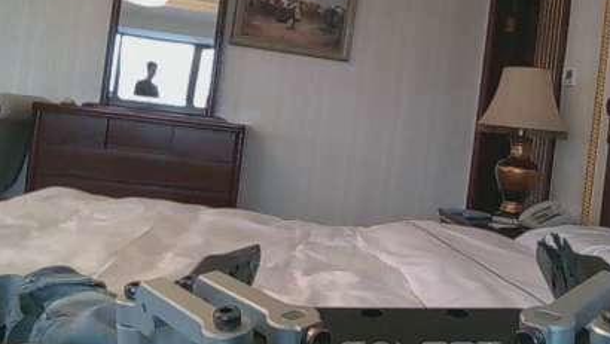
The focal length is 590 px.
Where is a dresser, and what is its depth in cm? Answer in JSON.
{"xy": [90, 148], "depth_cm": 325.2}
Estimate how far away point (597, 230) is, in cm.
203.8
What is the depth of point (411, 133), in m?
4.07
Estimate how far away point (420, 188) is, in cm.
408.3
